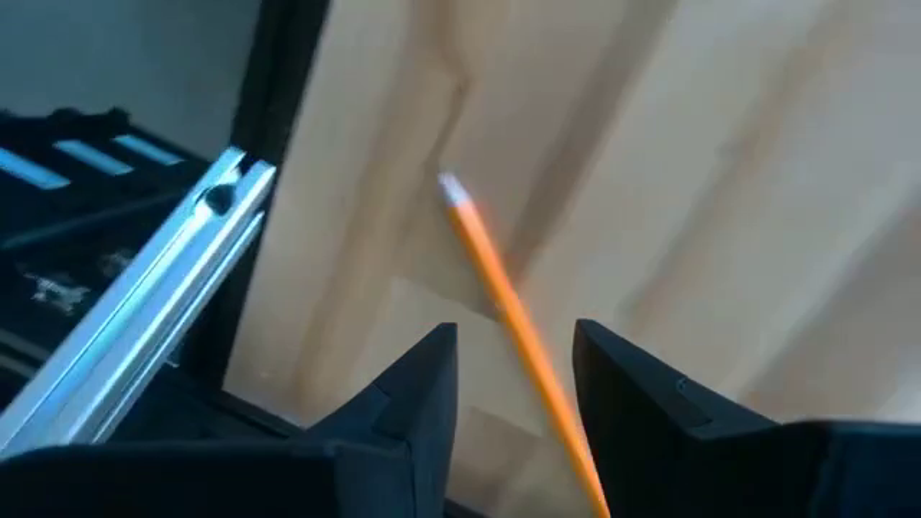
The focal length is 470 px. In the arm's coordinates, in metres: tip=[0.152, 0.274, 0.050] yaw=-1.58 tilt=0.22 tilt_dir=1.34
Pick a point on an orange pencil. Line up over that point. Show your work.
Orange pencil: at (468, 222)
Where the gripper would land: (532, 279)
Offset right in the picture ≈ -0.020 m
Offset up in the picture ≈ 0.019 m
Picture right, in the arm's axes = (cos(yaw), sin(yaw)) = (cos(-1.58), sin(-1.58)) = (-0.009, -1.000)
Picture up, in the arm's axes = (-sin(yaw), cos(yaw)) = (1.000, -0.009)
Move = offset right × picture right + offset up × picture up = -0.020 × (-0.009, -1.000) + 0.019 × (1.000, -0.009) = (0.019, 0.020) m
Target = tip + move = (0.152, 0.274) + (0.019, 0.020) = (0.171, 0.294) m
Distance to move = √(0.019² + 0.020²) = 0.028 m
Lined up before the move (within 0.02 m)? 0.028 ≥ 0.02, so no
